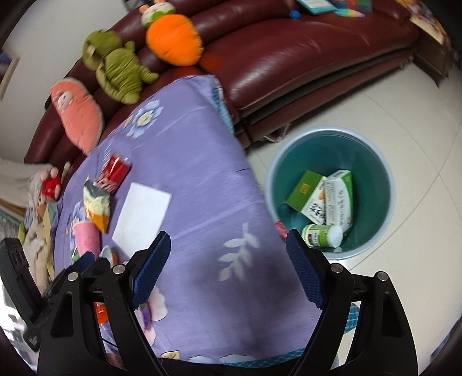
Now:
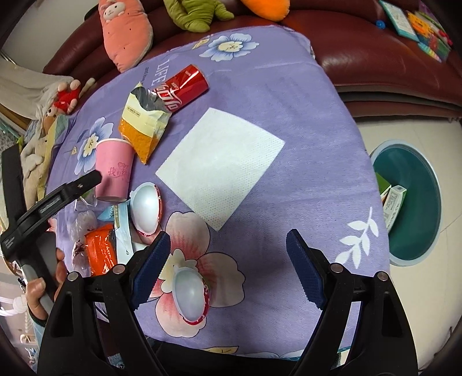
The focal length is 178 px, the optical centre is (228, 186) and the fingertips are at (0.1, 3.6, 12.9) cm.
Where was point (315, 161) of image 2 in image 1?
[192, 201]
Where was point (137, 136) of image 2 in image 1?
[94, 216]
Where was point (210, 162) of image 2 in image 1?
[134, 223]
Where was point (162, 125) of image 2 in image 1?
[105, 205]
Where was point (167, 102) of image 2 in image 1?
[106, 187]
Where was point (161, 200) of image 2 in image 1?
[115, 256]
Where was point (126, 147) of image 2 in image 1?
[90, 225]
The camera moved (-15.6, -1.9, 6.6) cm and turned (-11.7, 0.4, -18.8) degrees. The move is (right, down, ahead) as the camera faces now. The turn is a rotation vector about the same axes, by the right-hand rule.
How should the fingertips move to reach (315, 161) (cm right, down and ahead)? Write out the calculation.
In image 1: (192, 201)
Lens distortion: too large to triangulate
Depth by eye ≈ 19.3 cm
Right of the camera ≈ 10.4 cm
Down from the camera ≈ -3.0 cm
From the fingertips = (right, down, depth) − fingertips = (10.4, -3.0, 19.3) − (0.1, 3.6, 12.9) = (10.3, -6.6, 6.4) cm
Would the fingertips close on that exact spot? no
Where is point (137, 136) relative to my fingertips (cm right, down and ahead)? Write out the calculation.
In image 1: (94, 216)
Lens distortion: too large to triangulate
Depth by eye ≈ 23.5 cm
Right of the camera ≈ -13.6 cm
Down from the camera ≈ -7.5 cm
From the fingertips = (right, down, depth) − fingertips = (-13.6, -7.5, 23.5) − (0.1, 3.6, 12.9) = (-13.7, -11.1, 10.6) cm
Would the fingertips close on that exact spot? no
